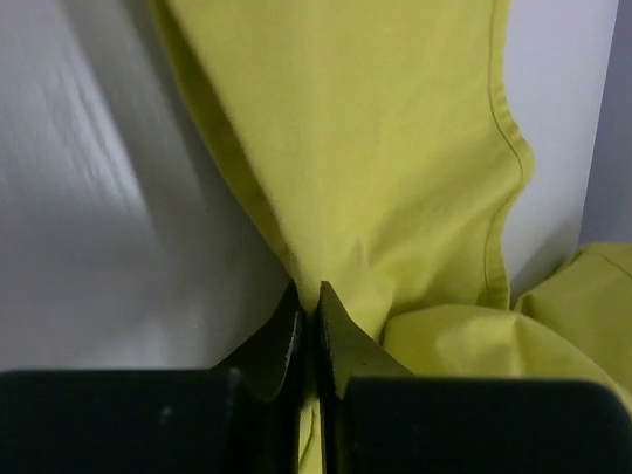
which farther point (201, 253) vs point (505, 320) ... Point (505, 320)
which farther point (405, 104) vs point (323, 108) ... Point (405, 104)
which farther point (615, 344) vs point (281, 131) ... Point (615, 344)
distance from point (201, 253) to point (405, 104) ... 10 cm
depth at point (225, 48) ... 12 cm
dist point (615, 344) to point (323, 108) ... 26 cm
est. distance point (505, 320) to point (225, 48) ... 19 cm
